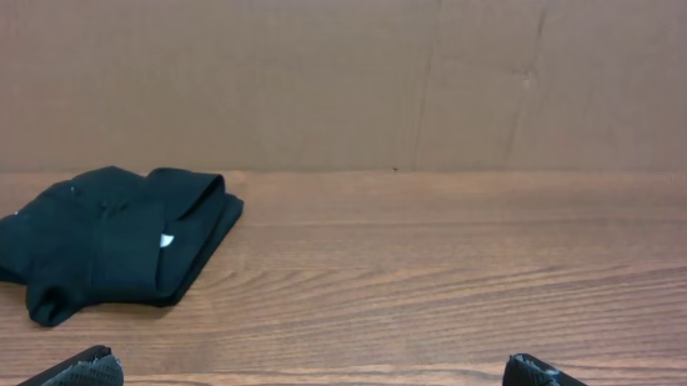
**Question:** What's the distance between the gripper's fingertips and the black fabric seen at column 74, row 247, in cm? Answer in JSON.
**Answer:** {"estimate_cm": 33.7}

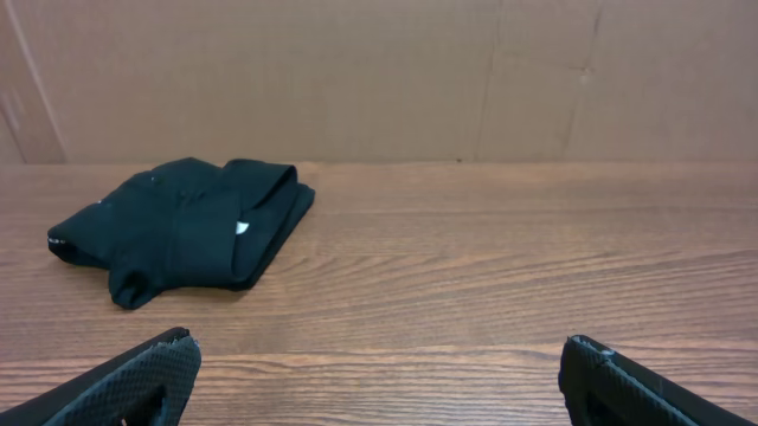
**Question:** What's the distance between the gripper's fingertips and the black fabric seen at column 154, row 234, in cm? Answer in JSON.
**Answer:** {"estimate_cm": 33.7}

